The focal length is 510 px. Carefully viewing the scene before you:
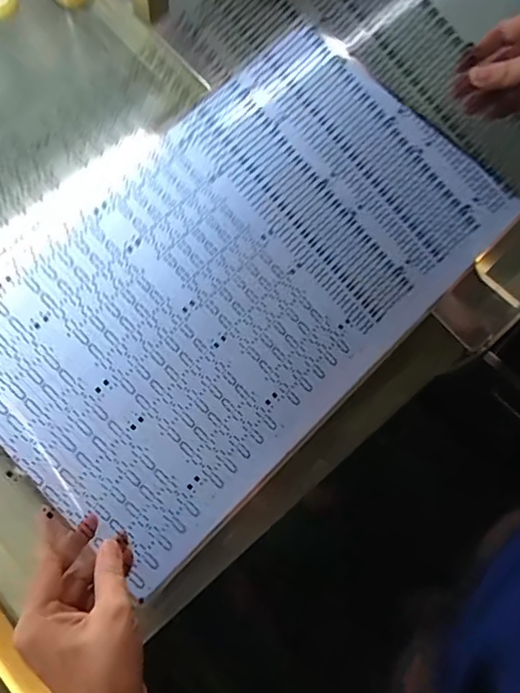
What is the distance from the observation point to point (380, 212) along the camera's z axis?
494mm

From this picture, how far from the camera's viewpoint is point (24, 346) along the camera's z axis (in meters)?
0.353

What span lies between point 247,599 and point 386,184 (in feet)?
2.982

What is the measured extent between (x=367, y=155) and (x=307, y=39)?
117 mm

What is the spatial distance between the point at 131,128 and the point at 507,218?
34.9 cm

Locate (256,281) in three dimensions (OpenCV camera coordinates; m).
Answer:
(-0.006, -0.055, 0.448)

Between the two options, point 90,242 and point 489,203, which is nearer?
point 90,242

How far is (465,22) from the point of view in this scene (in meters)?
0.894

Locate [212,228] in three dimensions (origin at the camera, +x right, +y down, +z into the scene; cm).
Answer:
(-4.4, -9.9, 43.7)

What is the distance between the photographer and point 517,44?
482 mm

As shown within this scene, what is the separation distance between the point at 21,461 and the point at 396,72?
1.523 feet

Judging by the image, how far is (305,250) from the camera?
0.470m

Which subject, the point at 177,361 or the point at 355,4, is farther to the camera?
the point at 355,4

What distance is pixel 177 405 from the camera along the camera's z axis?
403mm

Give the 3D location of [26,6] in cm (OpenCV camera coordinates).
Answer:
(-31.5, -45.0, 66.9)

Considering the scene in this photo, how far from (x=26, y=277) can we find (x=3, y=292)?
0.83 inches

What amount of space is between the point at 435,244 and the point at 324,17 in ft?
0.746

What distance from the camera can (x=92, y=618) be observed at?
0.282 m

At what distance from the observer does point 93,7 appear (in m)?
0.605

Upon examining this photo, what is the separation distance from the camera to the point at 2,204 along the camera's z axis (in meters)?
0.371

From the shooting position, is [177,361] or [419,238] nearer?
[177,361]
